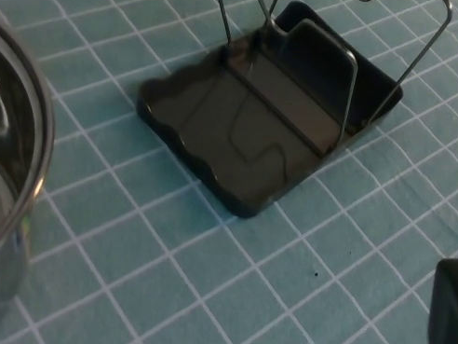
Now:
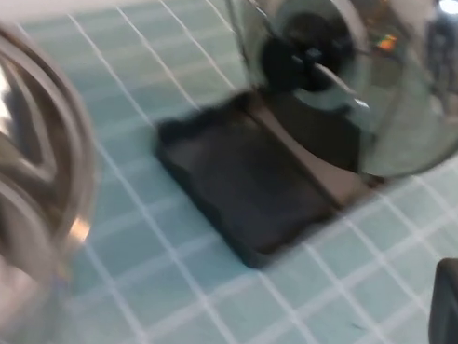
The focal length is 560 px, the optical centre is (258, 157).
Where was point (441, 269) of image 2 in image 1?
on the gripper
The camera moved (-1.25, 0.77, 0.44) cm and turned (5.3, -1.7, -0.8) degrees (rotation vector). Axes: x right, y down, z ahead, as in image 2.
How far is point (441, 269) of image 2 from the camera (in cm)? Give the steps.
In image 1: it moves with the camera, so can't triangulate
Depth by eye ≈ 10.9 cm
